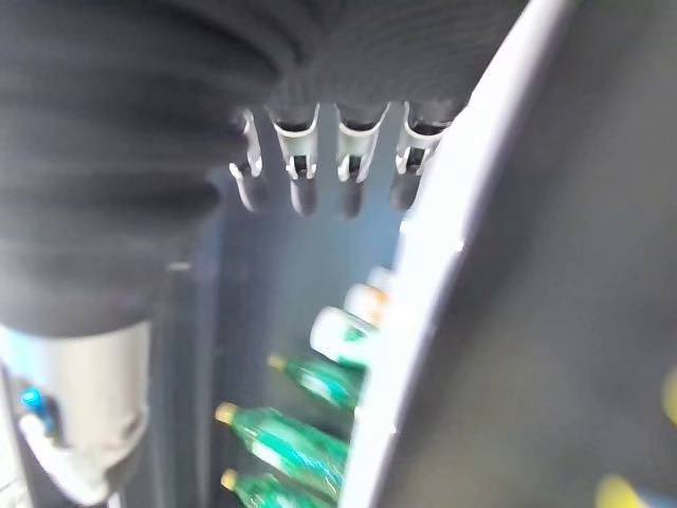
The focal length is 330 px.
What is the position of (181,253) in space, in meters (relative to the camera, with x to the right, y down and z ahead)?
(-0.030, -0.004, 0.070)

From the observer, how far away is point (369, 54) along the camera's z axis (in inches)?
2.39

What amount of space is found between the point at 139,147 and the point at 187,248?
24mm

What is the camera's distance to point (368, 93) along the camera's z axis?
71mm

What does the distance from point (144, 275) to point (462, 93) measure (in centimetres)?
8.1

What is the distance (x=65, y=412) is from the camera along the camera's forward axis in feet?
0.363

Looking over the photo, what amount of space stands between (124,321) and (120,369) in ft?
0.116

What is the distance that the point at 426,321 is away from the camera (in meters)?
0.259

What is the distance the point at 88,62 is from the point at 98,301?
51 millimetres

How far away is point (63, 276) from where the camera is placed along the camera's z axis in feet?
0.213

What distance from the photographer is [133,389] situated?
11.8 cm

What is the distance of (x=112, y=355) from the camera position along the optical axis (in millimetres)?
100

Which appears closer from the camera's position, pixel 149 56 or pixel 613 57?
pixel 149 56

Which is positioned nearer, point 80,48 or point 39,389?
point 80,48

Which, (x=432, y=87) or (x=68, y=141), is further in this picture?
(x=432, y=87)

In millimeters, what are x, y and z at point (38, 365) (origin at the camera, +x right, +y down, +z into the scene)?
(-81, 27, 95)

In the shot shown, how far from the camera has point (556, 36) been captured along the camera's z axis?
0.998ft

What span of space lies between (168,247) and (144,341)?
5.2 cm

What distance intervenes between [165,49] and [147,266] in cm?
4.2

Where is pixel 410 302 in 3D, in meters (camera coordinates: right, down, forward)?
(0.067, 0.024, 0.251)

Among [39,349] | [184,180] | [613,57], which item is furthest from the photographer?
[613,57]

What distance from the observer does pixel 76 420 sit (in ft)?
0.378

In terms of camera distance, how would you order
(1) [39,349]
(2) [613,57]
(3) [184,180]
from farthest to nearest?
(2) [613,57] → (1) [39,349] → (3) [184,180]
